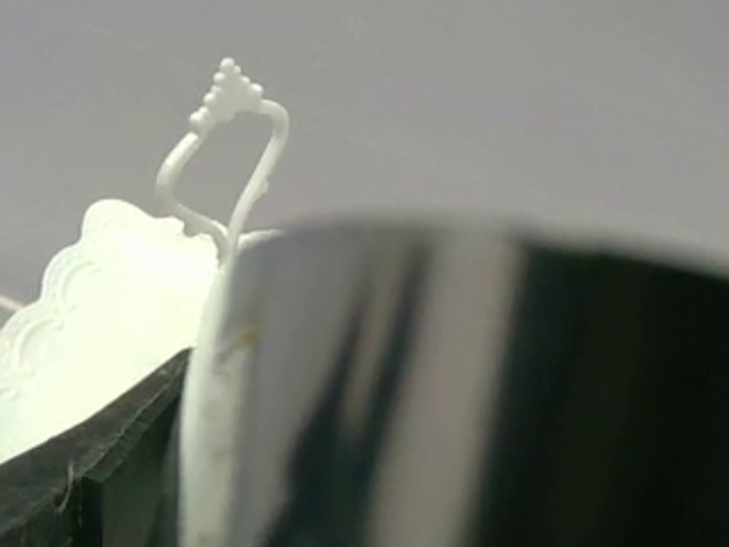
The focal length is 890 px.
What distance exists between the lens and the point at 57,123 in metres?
0.571

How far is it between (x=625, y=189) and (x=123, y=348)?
0.250 metres

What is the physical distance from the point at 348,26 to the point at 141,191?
0.641 feet

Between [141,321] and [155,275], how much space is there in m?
0.022

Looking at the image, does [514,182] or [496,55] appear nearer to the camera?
[496,55]

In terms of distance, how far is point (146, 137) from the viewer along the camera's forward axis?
0.545 metres

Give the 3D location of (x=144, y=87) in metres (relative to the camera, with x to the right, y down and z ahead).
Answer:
(-0.128, -0.109, 0.526)

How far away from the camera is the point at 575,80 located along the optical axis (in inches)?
16.17

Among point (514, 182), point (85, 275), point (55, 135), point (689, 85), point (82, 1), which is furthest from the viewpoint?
point (55, 135)

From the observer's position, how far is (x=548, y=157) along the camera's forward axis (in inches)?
17.21

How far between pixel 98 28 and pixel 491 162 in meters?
0.241

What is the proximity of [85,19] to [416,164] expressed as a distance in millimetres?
212

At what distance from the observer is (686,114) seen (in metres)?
0.397

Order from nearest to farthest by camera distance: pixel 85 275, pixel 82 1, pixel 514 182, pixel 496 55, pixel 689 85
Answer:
pixel 85 275
pixel 689 85
pixel 496 55
pixel 514 182
pixel 82 1

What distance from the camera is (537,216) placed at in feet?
1.499

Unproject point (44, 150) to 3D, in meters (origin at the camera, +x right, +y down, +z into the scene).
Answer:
(-0.207, -0.080, 0.589)

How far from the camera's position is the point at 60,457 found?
0.344ft

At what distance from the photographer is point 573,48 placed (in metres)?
0.403

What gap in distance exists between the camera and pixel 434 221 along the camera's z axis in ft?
1.593

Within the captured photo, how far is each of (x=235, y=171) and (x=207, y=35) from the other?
8.2 cm

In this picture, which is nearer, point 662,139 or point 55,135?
point 662,139

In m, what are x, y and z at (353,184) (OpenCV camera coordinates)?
(-0.006, -0.049, 0.497)

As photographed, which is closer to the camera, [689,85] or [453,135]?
[689,85]
